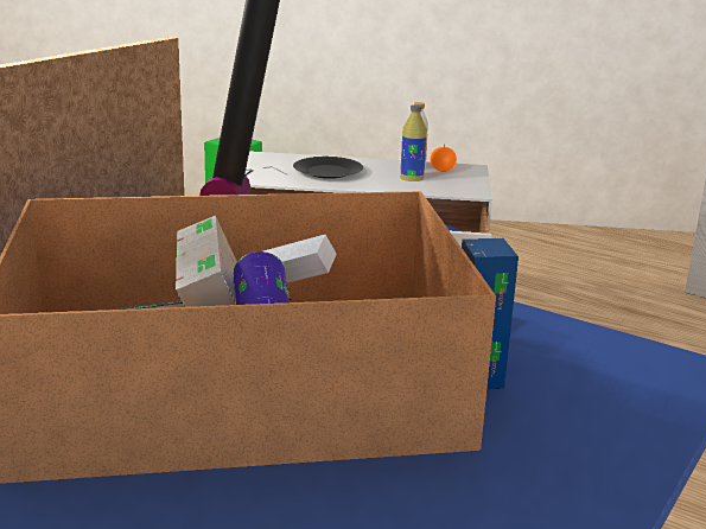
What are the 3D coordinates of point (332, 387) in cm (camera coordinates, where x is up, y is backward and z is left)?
(-14.9, -113.4, 2.5)

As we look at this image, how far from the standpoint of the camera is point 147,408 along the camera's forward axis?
43.50 inches

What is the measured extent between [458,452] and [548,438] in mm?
130

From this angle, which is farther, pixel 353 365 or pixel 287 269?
pixel 287 269

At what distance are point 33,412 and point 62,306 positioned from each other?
0.40 m

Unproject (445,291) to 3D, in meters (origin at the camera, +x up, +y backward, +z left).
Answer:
(-0.038, -1.337, -0.133)

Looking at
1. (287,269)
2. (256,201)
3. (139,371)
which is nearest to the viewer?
(139,371)

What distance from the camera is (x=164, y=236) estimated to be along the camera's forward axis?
144.1cm

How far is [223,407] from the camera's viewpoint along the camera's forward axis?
1.12 meters

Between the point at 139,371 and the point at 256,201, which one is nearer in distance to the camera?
the point at 139,371

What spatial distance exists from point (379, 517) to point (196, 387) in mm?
262

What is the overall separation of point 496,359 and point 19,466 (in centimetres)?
64.9

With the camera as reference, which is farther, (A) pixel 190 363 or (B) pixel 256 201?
(B) pixel 256 201

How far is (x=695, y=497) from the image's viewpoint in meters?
2.23

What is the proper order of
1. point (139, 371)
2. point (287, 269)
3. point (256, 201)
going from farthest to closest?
1. point (256, 201)
2. point (287, 269)
3. point (139, 371)

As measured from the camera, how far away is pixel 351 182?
8.213 ft

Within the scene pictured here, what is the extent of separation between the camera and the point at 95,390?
1.08m

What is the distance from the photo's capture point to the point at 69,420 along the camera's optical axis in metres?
1.09

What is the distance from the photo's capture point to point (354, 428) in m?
1.16

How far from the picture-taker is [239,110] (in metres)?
1.45

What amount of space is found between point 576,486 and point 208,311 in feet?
1.63

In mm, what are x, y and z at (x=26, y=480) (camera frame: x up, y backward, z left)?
(-258, -1116, 389)

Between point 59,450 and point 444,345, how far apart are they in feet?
1.56
